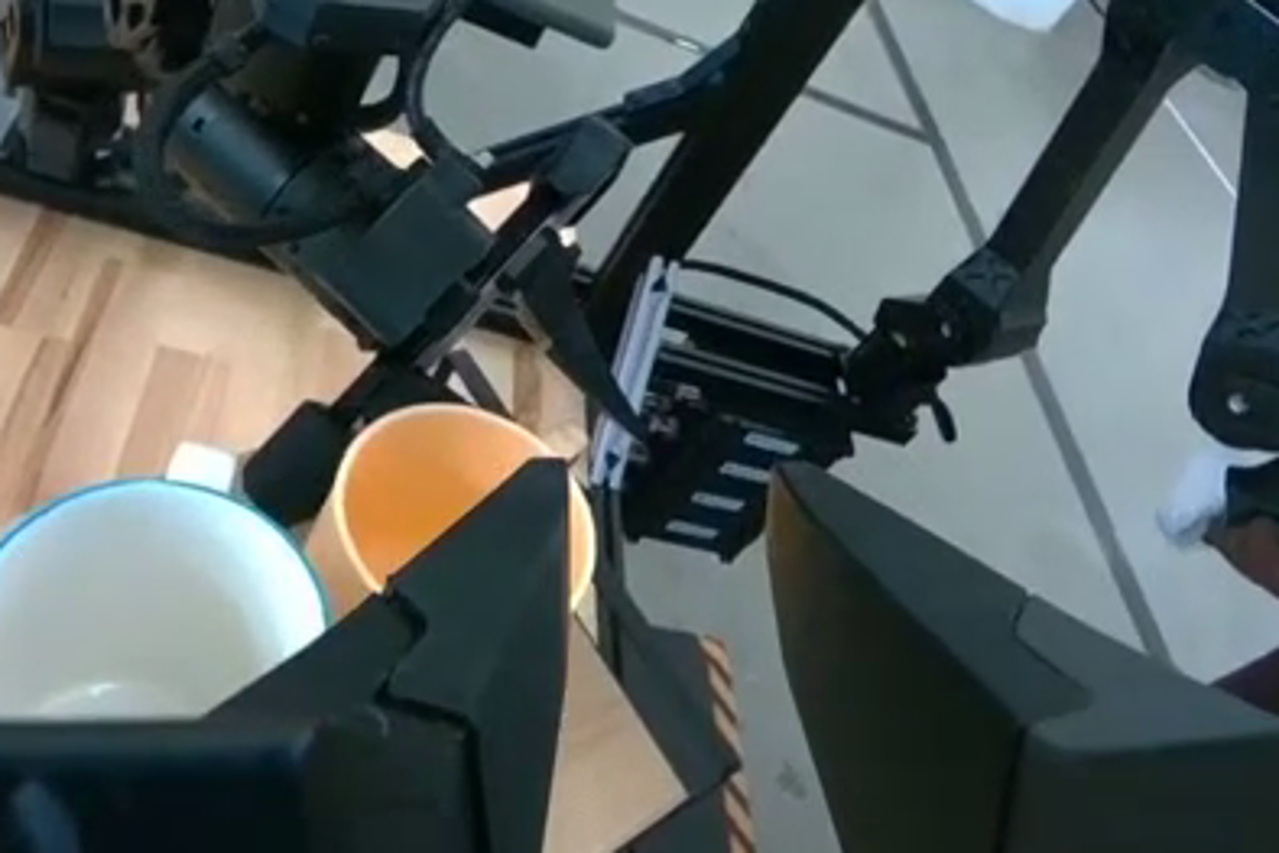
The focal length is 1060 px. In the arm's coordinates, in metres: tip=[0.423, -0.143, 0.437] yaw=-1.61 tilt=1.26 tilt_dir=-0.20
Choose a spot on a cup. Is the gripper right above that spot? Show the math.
Cup: pixel (147, 601)
Where the gripper would land: below the picture
Offset right in the picture: about -0.044 m
Offset up in the picture: about 0.100 m
Picture right, in the arm's axes = (cos(yaw), sin(yaw)) = (cos(-1.61), sin(-1.61)) = (-0.039, -0.999)
Picture up, in the arm's axes = (-sin(yaw), cos(yaw)) = (0.999, -0.039)
Move = offset right * picture right + offset up * picture up = -0.044 * (-0.039, -0.999) + 0.100 * (0.999, -0.039) = (0.102, 0.040) m
New position = tip + move = (0.423, -0.143) + (0.102, 0.040) = (0.525, -0.103) m
Distance to move = sqrt(0.102^2 + 0.040^2) = 0.110 m
Lined up (within 0.02 m)? 0.110 >= 0.02, so no
